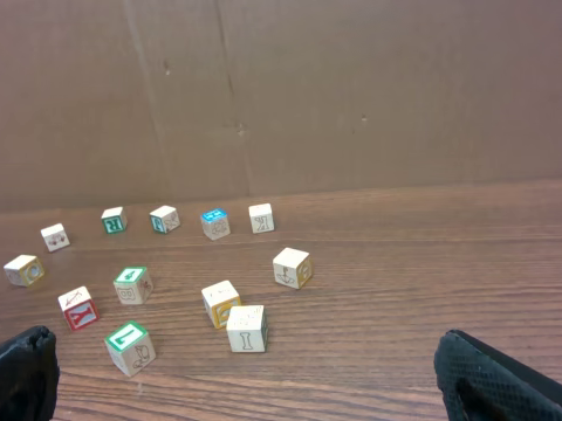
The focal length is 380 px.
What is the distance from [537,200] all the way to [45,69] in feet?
2.567

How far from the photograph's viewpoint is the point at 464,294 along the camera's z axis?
37.5 centimetres

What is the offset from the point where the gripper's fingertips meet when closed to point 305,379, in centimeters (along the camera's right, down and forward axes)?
(2.6, 10.1, 21.2)

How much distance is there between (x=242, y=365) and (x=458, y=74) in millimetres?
470

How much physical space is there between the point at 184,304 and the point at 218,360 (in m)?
0.097

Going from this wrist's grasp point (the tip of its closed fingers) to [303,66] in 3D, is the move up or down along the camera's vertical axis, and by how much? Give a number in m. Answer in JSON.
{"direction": "up", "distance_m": 0.246}

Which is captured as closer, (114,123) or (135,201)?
(114,123)

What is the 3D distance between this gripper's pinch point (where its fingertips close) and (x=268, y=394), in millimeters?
231

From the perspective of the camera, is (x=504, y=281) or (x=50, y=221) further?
(x=50, y=221)

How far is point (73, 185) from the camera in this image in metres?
0.715

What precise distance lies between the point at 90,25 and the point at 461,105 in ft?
1.875

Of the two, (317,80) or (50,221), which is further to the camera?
(50,221)

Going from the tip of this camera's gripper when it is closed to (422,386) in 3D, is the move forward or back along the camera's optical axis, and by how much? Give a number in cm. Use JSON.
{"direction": "forward", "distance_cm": 19.6}

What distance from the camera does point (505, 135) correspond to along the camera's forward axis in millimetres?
559

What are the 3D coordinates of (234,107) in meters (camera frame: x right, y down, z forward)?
(-0.074, -0.164, 0.597)

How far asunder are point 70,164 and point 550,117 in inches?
30.92

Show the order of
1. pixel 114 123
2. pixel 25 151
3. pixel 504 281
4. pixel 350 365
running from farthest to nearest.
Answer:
1. pixel 25 151
2. pixel 114 123
3. pixel 504 281
4. pixel 350 365

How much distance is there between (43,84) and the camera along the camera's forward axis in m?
0.630

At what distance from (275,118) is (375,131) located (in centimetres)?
15.3

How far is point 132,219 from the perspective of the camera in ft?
2.082

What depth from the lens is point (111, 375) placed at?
331mm

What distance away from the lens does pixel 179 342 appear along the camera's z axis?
359mm

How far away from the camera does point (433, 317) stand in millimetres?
352

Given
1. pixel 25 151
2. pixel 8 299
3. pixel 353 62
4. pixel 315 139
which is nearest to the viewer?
pixel 8 299

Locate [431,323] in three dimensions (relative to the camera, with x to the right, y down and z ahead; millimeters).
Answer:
(133, 100, 347)

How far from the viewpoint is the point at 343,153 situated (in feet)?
1.985

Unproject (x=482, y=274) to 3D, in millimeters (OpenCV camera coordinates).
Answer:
(205, 65, 399)
